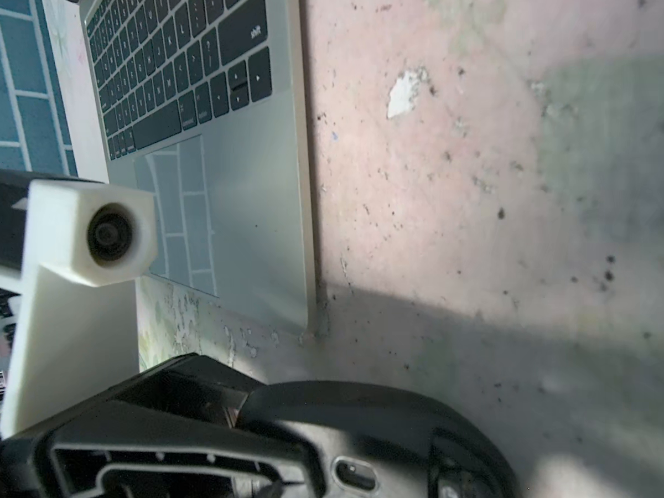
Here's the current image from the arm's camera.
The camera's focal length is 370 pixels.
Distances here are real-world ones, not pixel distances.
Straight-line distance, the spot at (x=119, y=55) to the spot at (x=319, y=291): 25 cm.
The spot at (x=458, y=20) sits 10 cm from the camera.
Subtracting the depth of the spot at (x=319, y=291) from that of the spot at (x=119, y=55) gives 13 cm.
